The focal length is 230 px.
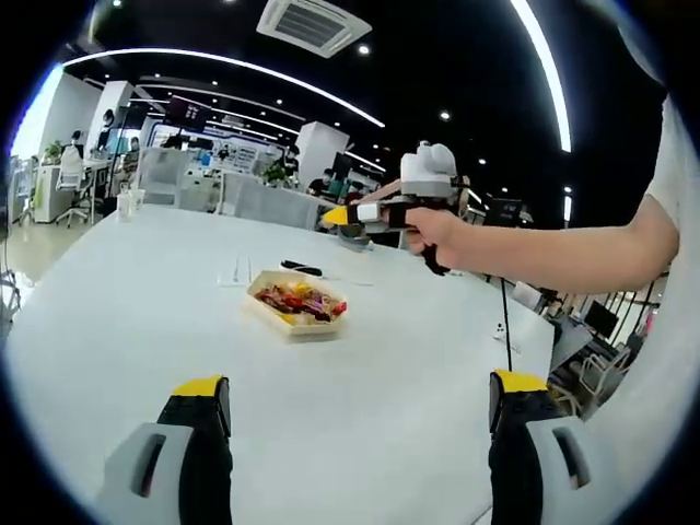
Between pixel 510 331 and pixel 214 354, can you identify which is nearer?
pixel 214 354

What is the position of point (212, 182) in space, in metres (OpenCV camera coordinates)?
(-1.613, -0.988, 2.125)

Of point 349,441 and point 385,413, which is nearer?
point 349,441

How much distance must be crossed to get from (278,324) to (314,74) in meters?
4.256

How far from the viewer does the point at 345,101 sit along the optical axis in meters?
3.313

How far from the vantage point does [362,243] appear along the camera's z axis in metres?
1.094

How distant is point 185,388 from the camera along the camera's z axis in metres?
0.070

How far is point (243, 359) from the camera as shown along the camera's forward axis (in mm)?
278

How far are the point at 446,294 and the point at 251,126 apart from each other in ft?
22.300

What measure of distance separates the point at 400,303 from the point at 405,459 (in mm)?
494

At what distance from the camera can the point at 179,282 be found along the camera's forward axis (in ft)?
1.188

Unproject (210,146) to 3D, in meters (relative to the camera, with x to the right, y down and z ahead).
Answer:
(-3.992, -3.402, 4.793)

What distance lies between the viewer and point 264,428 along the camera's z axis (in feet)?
0.641

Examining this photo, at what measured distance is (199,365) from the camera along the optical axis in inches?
9.06

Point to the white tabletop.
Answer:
(131, 317)

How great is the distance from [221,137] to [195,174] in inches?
175.36

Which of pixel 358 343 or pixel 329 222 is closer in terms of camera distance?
pixel 329 222

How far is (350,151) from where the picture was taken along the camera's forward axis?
18.098 feet
